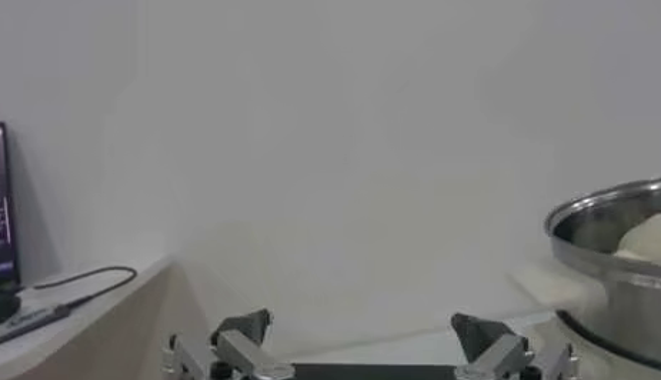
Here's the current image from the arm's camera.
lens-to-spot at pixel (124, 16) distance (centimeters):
72.5
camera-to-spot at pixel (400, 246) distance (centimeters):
70.2
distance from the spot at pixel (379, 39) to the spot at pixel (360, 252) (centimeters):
31.2
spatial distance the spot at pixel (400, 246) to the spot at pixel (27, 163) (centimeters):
60.2
